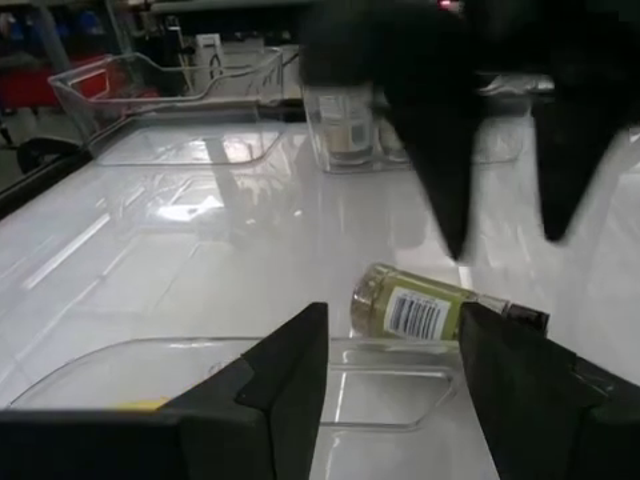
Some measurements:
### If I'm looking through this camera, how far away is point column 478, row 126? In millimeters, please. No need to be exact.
I'd say 154 mm.

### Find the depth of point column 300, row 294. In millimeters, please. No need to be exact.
Somewhere near 323 mm.

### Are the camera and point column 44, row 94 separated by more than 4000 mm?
no

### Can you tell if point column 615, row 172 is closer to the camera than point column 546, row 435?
no

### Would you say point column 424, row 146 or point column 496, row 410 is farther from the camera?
It would be point column 424, row 146.

